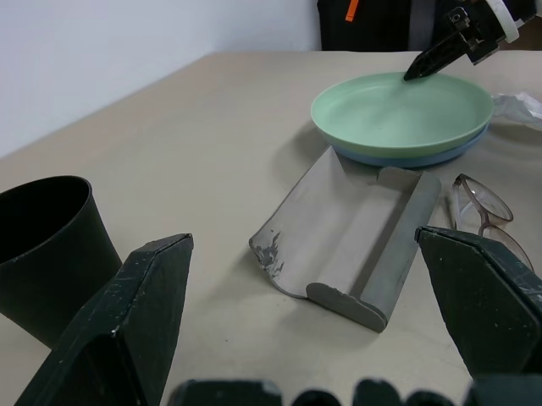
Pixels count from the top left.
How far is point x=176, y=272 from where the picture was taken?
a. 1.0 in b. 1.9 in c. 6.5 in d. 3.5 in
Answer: d
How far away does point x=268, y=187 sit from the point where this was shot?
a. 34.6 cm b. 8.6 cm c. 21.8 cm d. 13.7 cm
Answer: a
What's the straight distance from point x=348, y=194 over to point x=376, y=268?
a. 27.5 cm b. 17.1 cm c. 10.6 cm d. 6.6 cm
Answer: c
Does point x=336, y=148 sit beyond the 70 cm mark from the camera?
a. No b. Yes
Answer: a
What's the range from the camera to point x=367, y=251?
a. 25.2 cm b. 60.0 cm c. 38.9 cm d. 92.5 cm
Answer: a
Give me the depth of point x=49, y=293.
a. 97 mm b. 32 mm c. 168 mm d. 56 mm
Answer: c
